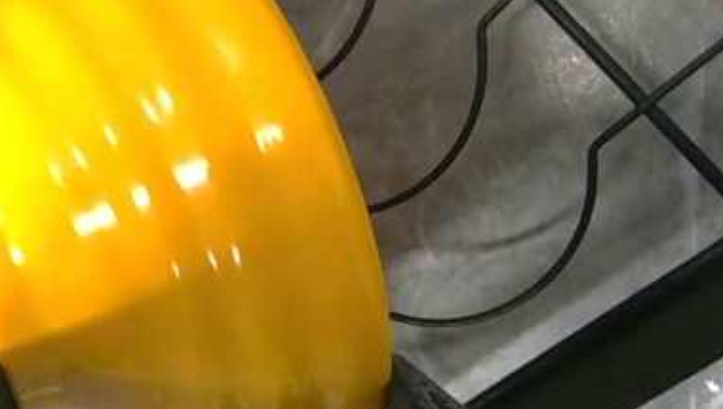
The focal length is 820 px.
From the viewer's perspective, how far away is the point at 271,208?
4.40 inches

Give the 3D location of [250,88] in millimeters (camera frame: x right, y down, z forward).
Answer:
(-15, -15, 110)

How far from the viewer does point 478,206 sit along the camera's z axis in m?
0.217

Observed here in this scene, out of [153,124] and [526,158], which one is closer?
[153,124]

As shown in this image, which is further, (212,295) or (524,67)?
(524,67)

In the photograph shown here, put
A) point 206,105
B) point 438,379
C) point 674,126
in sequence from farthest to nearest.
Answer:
point 438,379 → point 674,126 → point 206,105

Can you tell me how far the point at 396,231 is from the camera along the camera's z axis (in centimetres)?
22.5

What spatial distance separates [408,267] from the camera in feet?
0.737

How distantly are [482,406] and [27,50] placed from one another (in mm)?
130

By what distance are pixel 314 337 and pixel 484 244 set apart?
4.20 inches

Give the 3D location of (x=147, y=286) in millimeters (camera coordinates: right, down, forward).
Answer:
(-31, 12, 114)

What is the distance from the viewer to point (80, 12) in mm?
117

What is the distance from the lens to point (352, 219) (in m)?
0.115

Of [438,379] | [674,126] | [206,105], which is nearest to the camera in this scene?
[206,105]

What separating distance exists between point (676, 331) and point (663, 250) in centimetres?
4.6

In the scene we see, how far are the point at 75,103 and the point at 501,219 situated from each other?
0.418 ft

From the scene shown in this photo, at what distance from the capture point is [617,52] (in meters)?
0.199

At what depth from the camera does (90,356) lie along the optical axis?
0.389 feet

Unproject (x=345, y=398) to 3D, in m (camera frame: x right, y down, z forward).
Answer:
(-0.003, 0.030, 0.125)

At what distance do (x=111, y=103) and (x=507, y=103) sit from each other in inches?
4.74

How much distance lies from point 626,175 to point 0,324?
14.6 centimetres

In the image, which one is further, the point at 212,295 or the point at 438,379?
the point at 438,379

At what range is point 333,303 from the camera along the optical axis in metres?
0.117
